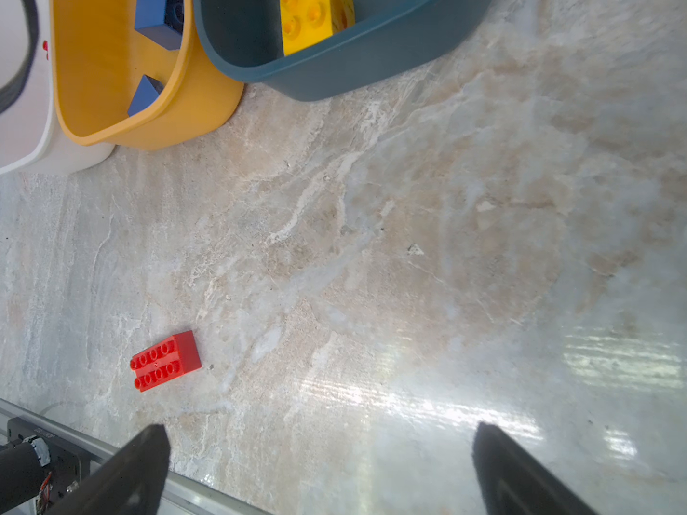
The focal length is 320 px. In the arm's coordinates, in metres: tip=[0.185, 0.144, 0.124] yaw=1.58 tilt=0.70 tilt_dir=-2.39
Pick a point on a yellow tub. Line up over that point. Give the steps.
Yellow tub: at (102, 56)
Going straight down, the gripper lands at: (412, 352)
Error right in the picture ≈ -0.264 m
Error up in the picture ≈ 0.225 m
Picture right, in the arm's axes = (cos(yaw), sin(yaw)) = (cos(1.58), sin(1.58)) = (-0.009, 1.000)
Picture up, in the arm's axes = (-sin(yaw), cos(yaw)) = (-1.000, -0.009)
Move = error right * picture right + error up * picture up = -0.264 * (-0.009, 1.000) + 0.225 * (-1.000, -0.009) = (-0.223, -0.266) m
Target = tip + move = (0.185, 0.144) + (-0.223, -0.266) = (-0.038, -0.122) m
Distance to move = sqrt((-0.223)^2 + (-0.266)^2) = 0.347 m
Lined up before moving (within 0.02 m)? 0.347 >= 0.02, so no
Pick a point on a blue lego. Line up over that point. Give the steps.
Blue lego: at (157, 21)
Going straight down, the gripper lands at: (412, 352)
Error right in the picture ≈ -0.178 m
Error up in the picture ≈ 0.222 m
Picture right, in the arm's axes = (cos(yaw), sin(yaw)) = (cos(1.58), sin(1.58)) = (-0.009, 1.000)
Picture up, in the arm's axes = (-sin(yaw), cos(yaw)) = (-1.000, -0.009)
Move = error right * picture right + error up * picture up = -0.178 * (-0.009, 1.000) + 0.222 * (-1.000, -0.009) = (-0.220, -0.180) m
Target = tip + move = (0.185, 0.144) + (-0.220, -0.180) = (-0.035, -0.036) m
Distance to move = sqrt((-0.220)^2 + (-0.180)^2) = 0.284 m
Lined up before moving (within 0.02 m)? 0.284 >= 0.02, so no
